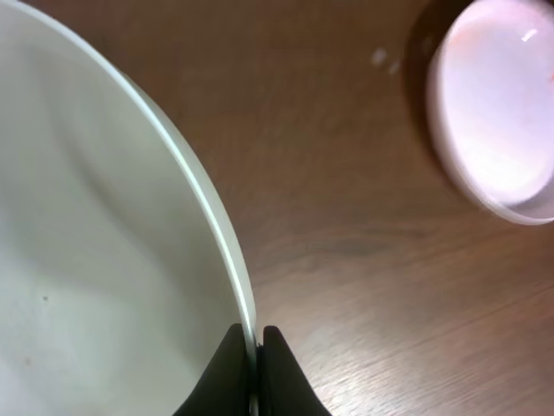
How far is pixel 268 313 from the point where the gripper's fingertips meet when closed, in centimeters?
14.0

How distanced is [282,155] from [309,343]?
0.122 metres

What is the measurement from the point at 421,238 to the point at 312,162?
4.10 inches

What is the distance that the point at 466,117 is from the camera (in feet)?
1.026

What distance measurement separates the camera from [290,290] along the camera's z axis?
239 millimetres

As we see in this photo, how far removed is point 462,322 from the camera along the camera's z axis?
0.961ft

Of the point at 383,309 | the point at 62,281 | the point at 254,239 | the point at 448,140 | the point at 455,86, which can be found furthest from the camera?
the point at 455,86

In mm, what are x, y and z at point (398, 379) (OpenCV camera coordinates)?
(84, 119, 265)

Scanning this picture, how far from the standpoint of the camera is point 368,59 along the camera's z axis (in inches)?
11.05

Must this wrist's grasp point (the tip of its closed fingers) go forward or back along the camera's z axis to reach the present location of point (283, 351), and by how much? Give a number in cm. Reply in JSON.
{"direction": "back", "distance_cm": 1.8}

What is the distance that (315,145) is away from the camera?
0.256 metres

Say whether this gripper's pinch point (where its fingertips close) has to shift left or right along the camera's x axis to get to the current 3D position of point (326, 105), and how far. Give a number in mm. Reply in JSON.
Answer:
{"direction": "right", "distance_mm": 40}

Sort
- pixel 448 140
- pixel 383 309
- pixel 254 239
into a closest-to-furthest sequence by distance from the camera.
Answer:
pixel 254 239, pixel 383 309, pixel 448 140

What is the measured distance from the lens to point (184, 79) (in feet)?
0.733

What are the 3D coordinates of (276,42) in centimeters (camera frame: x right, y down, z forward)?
(-0.1, -11.1, 25.1)

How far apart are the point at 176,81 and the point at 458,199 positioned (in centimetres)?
23.0

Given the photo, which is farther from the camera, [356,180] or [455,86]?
[455,86]

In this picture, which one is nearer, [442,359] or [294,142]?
[294,142]

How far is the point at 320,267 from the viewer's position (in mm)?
249

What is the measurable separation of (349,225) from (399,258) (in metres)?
0.048

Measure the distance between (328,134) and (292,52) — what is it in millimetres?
61

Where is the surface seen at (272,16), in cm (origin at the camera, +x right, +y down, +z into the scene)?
(-0.3, -12.9, 25.2)

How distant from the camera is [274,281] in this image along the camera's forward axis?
23.5cm

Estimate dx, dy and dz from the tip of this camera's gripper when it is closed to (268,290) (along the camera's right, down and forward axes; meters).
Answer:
(0.001, 0.017, 0.138)

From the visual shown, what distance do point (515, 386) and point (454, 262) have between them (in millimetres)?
114

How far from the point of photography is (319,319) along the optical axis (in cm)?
24.5
